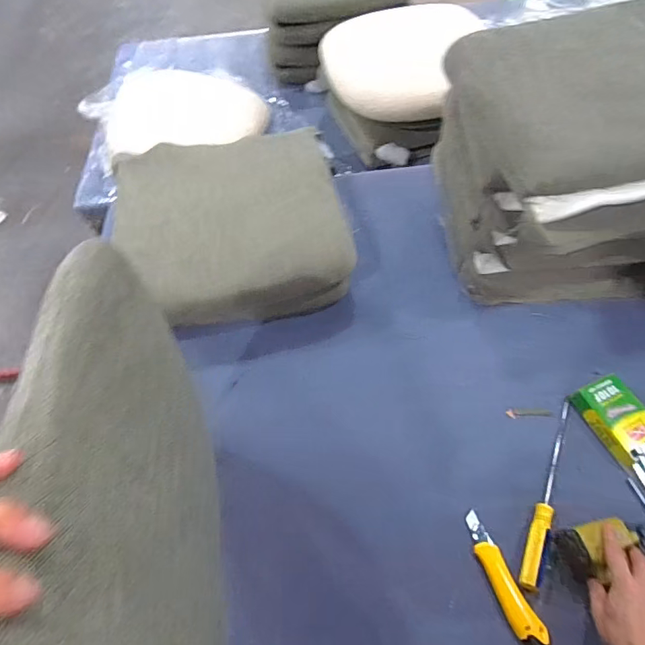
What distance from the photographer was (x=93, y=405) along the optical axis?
0.316m

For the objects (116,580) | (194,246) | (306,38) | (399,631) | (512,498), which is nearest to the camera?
(116,580)

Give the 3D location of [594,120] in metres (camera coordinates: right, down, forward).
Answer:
(0.424, -0.315, 0.693)

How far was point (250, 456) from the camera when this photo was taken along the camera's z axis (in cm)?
70.8

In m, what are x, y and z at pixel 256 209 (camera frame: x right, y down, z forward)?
(-0.125, -0.214, 0.842)

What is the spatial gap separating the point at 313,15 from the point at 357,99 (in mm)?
374

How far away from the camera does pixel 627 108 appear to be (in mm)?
704

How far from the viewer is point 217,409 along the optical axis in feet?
2.444

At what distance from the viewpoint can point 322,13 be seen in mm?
1306

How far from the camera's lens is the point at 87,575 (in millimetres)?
254

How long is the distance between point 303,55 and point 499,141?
93.3 centimetres

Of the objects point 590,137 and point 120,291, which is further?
point 590,137

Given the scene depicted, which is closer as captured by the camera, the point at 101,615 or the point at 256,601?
the point at 101,615

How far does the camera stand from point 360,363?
2.611 ft

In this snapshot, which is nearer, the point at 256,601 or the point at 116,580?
the point at 116,580

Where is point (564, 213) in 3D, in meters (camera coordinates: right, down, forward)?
(0.365, -0.165, 0.669)

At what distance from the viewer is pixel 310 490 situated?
686 mm

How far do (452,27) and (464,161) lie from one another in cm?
72.8

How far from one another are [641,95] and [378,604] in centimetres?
87.7

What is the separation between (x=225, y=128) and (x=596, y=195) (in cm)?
106.8

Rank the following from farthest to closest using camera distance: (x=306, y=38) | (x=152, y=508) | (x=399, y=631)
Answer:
(x=306, y=38) > (x=399, y=631) > (x=152, y=508)

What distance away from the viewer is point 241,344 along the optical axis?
0.820 metres

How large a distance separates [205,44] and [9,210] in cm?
133.2
